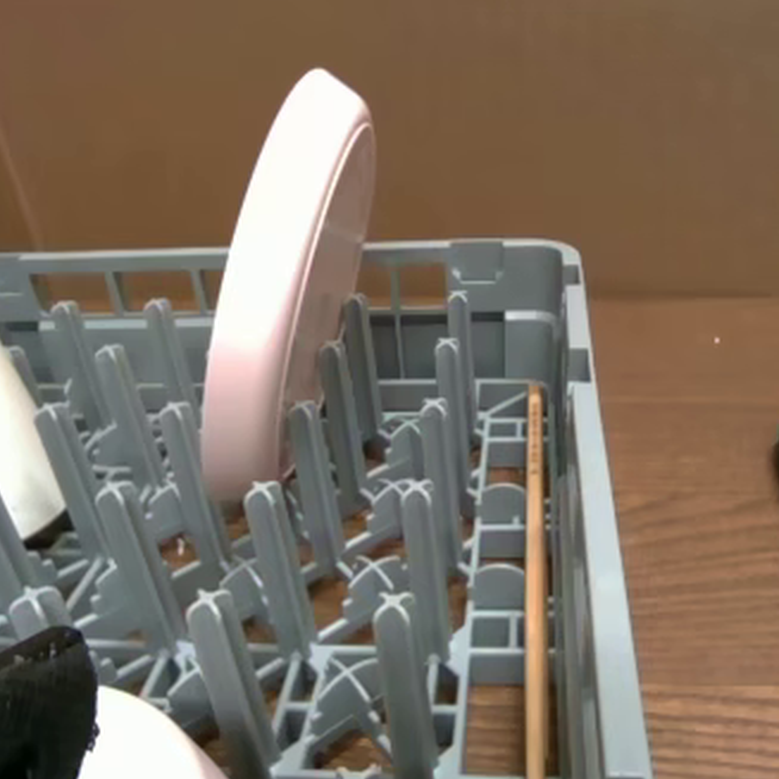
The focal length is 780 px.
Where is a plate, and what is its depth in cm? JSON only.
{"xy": [284, 265], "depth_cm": 25.3}
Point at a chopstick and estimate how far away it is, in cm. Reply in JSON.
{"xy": [534, 587], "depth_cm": 30.0}
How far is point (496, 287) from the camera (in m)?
0.441
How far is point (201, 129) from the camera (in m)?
0.606
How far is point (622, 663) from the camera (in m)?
0.180
